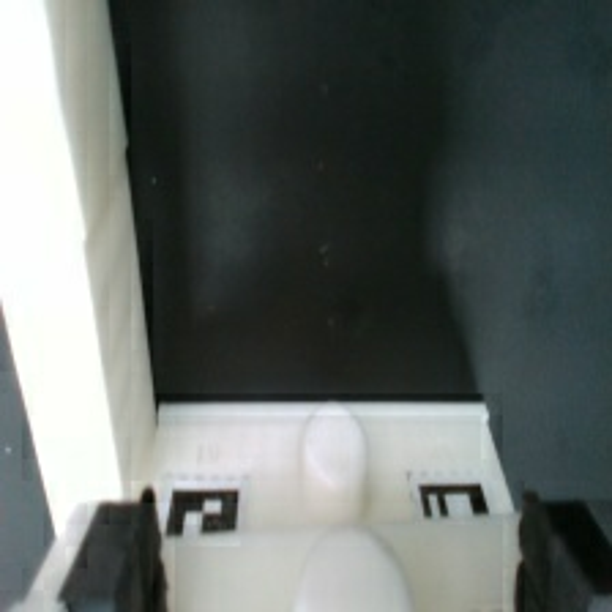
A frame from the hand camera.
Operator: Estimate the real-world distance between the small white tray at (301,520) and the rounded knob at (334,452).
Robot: 13 mm
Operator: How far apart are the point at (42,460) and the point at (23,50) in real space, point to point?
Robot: 61 mm
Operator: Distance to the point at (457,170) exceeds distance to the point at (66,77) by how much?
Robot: 38 mm
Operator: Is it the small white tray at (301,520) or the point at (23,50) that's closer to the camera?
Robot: The point at (23,50)
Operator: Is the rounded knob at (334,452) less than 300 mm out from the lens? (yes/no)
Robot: Yes
